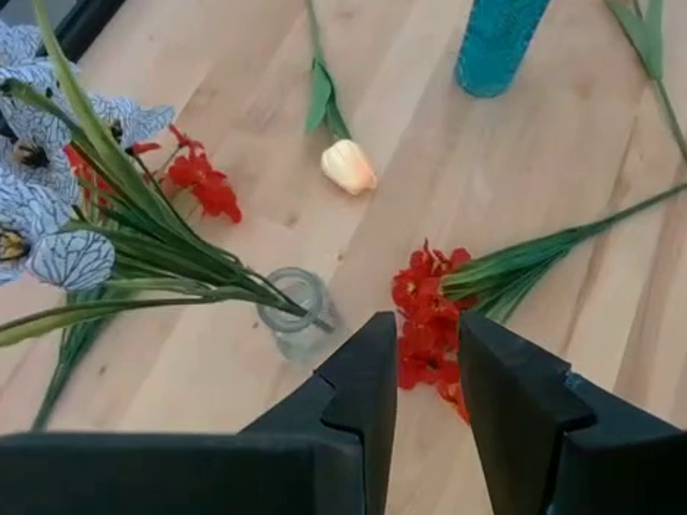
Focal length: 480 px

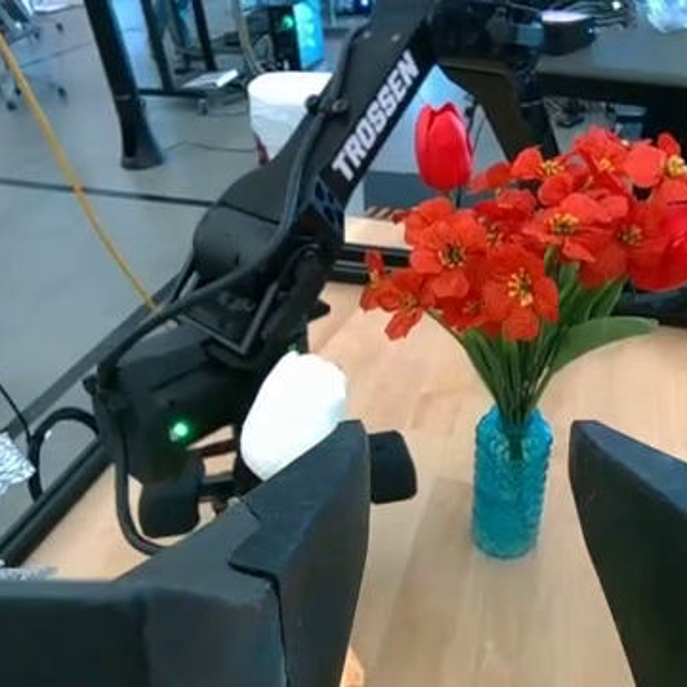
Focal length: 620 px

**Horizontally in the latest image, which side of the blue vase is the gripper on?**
Left.

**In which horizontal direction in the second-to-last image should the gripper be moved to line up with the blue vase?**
Right.

